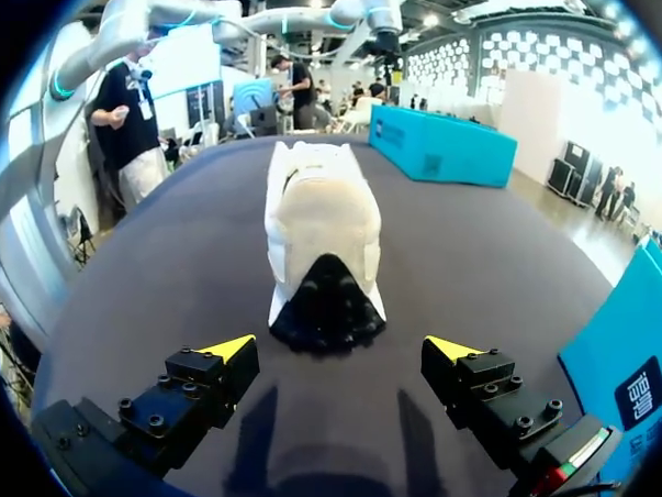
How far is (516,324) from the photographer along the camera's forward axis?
0.167 m

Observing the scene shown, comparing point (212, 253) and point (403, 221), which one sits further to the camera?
point (403, 221)

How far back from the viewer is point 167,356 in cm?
14.6

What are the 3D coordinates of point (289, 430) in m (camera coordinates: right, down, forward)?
(-0.029, 0.116, 0.113)

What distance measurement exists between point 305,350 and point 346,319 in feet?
0.151

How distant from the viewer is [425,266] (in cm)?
23.8

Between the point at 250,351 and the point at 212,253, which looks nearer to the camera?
the point at 250,351

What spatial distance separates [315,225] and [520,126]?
239.14 inches

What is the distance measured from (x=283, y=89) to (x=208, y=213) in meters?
2.941

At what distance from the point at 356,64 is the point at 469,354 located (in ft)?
23.946

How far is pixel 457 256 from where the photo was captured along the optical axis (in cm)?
25.2

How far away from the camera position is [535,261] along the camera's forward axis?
0.801 feet

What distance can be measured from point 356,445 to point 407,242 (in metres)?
0.229

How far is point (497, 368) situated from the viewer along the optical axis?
59mm

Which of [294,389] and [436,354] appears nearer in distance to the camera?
[436,354]

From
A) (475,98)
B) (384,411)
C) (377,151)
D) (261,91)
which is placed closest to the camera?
(384,411)

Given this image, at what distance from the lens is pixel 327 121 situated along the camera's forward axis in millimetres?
2759

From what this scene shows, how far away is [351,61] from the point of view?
16.398ft

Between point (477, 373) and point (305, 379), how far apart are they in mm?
119

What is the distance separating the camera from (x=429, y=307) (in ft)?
0.637

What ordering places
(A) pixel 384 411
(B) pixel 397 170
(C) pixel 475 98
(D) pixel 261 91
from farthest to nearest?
(C) pixel 475 98
(D) pixel 261 91
(B) pixel 397 170
(A) pixel 384 411

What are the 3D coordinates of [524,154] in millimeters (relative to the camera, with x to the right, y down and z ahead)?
(4333, -2199, 3542)

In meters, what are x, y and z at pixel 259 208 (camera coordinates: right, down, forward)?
(-0.111, -0.063, 0.344)
